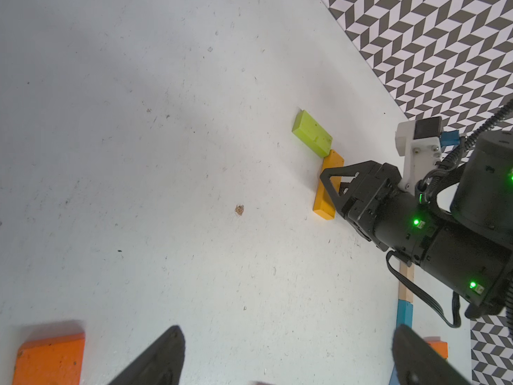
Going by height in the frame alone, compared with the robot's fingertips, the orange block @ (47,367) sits lower.
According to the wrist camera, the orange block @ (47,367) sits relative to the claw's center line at 6 centimetres down.
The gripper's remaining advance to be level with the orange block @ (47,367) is 2 centimetres.
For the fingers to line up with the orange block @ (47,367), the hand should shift 14 centimetres to the left.
